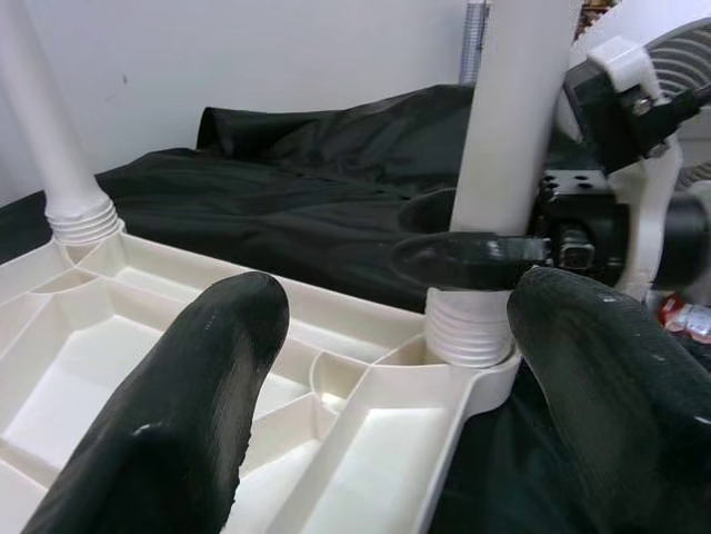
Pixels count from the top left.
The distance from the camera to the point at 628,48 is 16.9 centimetres.
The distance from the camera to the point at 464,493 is 21.4 centimetres.
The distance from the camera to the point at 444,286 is 22.0 centimetres.
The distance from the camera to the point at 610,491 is 6.5 centimetres.
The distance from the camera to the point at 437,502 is 20.7 centimetres.
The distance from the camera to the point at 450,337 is 24.4 centimetres.
